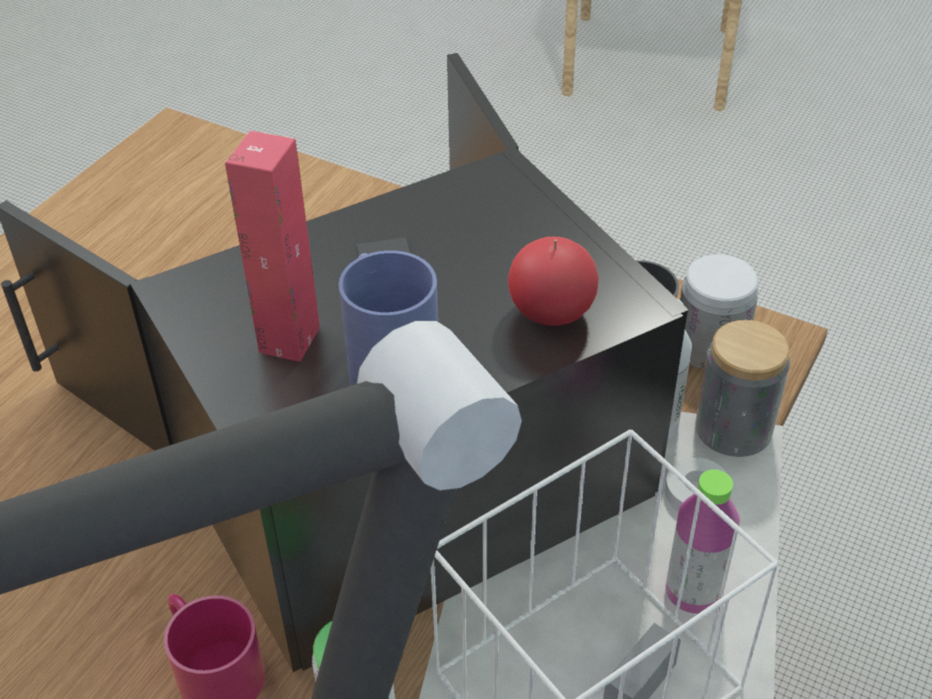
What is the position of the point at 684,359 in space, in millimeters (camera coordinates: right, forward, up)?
(229, 1286, -10)

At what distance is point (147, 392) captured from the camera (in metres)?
1.278

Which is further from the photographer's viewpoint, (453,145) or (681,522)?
(453,145)

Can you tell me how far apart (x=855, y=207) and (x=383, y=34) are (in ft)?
4.412

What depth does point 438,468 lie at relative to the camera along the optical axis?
0.709 m

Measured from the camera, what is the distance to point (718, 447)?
4.399 ft

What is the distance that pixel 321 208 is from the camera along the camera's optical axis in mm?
1674

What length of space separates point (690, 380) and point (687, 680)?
0.396m

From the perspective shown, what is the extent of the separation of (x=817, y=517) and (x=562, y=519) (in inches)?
41.15

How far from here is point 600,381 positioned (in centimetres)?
112.4

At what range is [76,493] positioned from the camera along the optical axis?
0.718m

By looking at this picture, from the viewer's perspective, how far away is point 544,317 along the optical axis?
42.73 inches

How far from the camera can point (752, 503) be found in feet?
4.273

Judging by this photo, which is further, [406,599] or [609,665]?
[609,665]

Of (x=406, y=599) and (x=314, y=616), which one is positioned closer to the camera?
(x=406, y=599)

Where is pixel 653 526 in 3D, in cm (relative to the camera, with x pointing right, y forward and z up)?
(17.6, 115.1, -16.6)

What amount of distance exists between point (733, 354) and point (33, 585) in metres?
0.750
